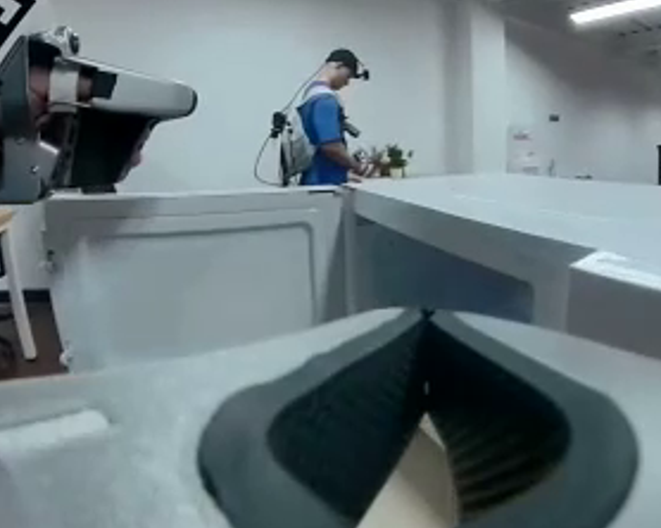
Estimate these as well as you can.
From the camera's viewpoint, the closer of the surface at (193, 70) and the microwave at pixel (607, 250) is the microwave at pixel (607, 250).
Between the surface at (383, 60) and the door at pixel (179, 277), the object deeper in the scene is the surface at (383, 60).
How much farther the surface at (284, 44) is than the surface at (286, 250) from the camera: 199 cm.
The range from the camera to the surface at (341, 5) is 242 cm.
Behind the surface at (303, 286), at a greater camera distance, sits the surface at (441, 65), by 246 cm.
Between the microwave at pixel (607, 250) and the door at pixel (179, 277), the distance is 40 cm.
